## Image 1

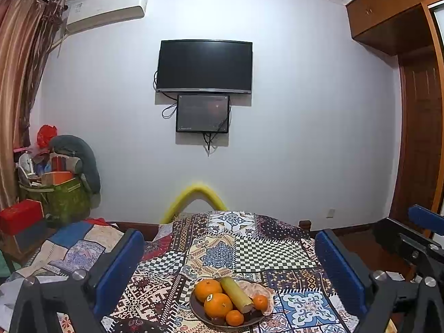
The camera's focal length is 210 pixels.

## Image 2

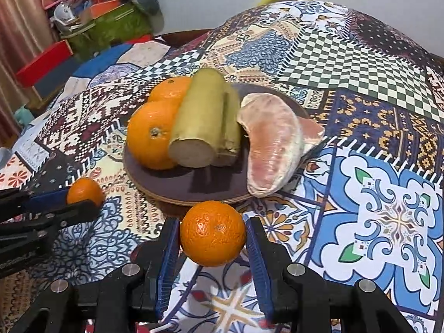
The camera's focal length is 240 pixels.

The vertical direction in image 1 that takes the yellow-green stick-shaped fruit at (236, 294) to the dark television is up.
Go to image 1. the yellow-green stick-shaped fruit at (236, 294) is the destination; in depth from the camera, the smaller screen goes closer
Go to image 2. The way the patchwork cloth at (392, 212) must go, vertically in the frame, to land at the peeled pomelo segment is up.
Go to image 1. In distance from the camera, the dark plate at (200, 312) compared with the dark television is closer.
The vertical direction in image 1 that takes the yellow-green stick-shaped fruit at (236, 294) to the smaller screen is up.
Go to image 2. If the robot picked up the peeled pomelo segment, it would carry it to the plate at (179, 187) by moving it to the left in the frame.
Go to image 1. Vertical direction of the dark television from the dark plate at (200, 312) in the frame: up
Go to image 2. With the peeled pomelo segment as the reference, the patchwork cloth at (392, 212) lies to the right in the picture.
